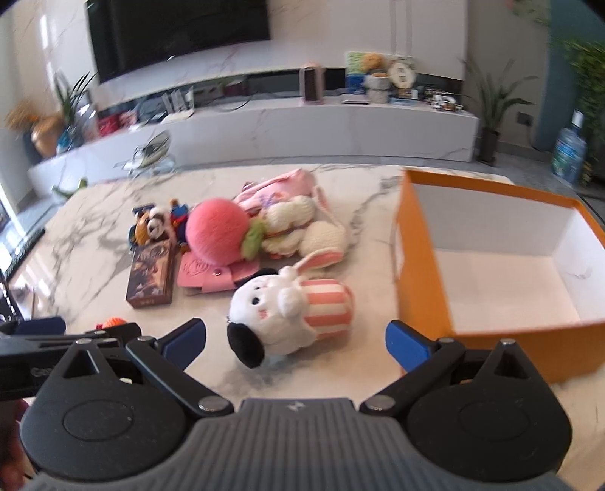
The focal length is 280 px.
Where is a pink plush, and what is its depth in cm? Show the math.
Position in the image: (217, 224)
Edges: (209, 263), (223, 198)
Size in pixels = sqrt((223 - 209)^2 + (263 - 198)^2) = 66 px
Physical size ≈ 7.6 cm
Depth = focal length * physical size / size in pixels = 280 * 7.6 / 66 = 32.2 cm
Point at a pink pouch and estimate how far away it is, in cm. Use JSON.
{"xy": [297, 183], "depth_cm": 36.1}
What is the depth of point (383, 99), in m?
1.375
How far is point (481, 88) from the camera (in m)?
1.231
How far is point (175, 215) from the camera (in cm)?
37.7
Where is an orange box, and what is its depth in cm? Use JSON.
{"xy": [492, 261], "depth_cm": 33.2}
